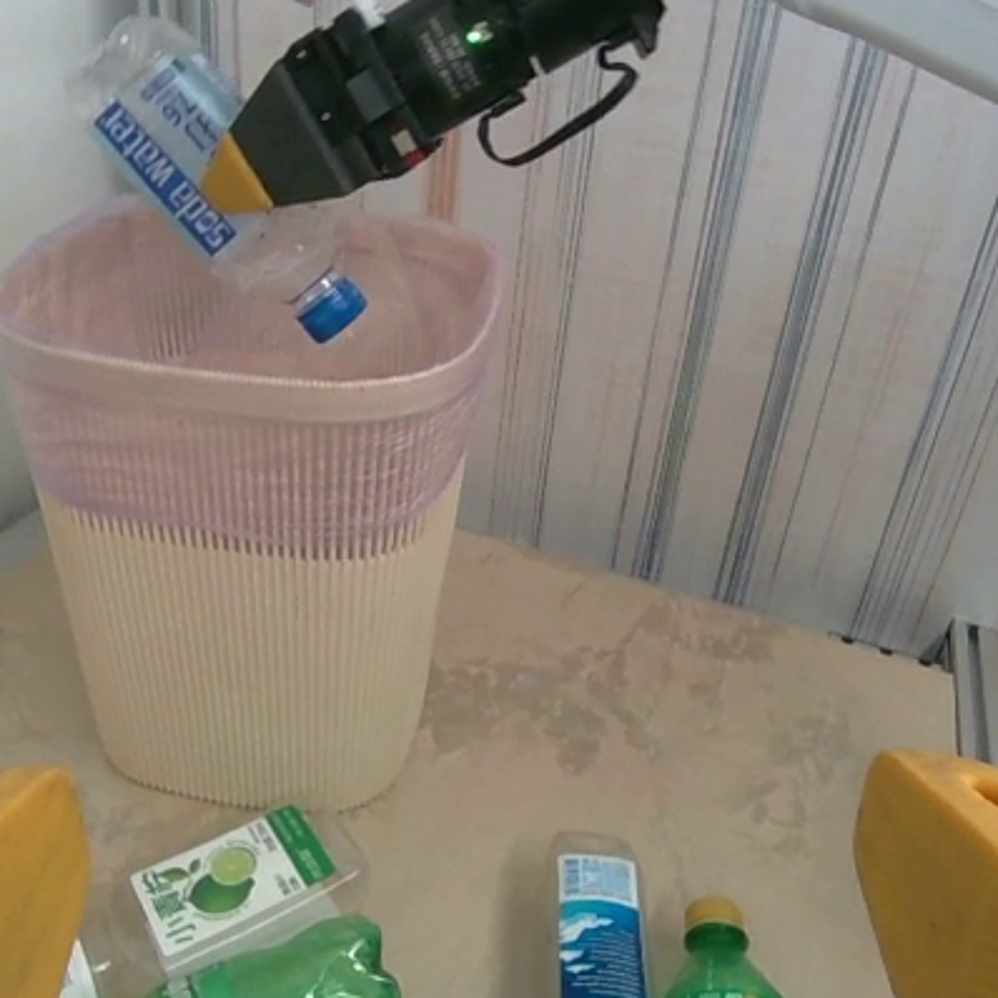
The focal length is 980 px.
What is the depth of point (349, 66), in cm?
39.9
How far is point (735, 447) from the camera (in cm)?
80.3
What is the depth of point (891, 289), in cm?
70.7
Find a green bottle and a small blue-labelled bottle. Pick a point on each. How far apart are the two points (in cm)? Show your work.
Green bottle: at (277, 989), depth ≈ 43.6 cm
Small blue-labelled bottle: at (595, 951), depth ≈ 46.1 cm
Gap in the image plane ≈ 14.7 cm
Depth gap = 46.1 − 43.6 = 2.5 cm
Total distance = √(gap in the image plane² + depth gap²) = √(14.7² + 2.5²) = 14.9 cm
